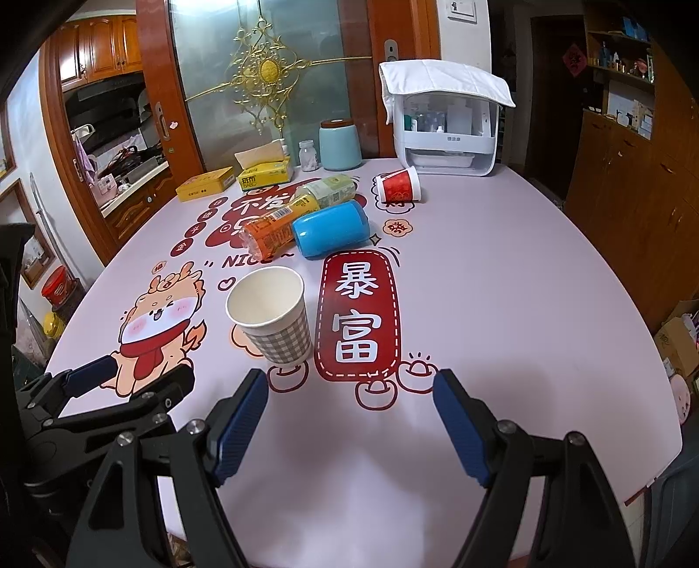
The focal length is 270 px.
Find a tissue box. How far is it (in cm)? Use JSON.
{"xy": [214, 182], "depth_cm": 64.8}
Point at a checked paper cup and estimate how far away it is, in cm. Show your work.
Pixel: (265, 302)
Edge pixels: (261, 268), (274, 363)
Apparent size = sqrt((274 - 261)^2 + (363 - 268)^2) = 96 px
Physical size ≈ 9.4 cm
Distance from the camera = focal length * physical size / apparent size = 270 * 9.4 / 96 = 26.4 cm
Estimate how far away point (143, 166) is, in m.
1.240
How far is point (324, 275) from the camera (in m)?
0.363
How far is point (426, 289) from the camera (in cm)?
32.8
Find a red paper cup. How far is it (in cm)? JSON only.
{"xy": [399, 186], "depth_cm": 45.6}
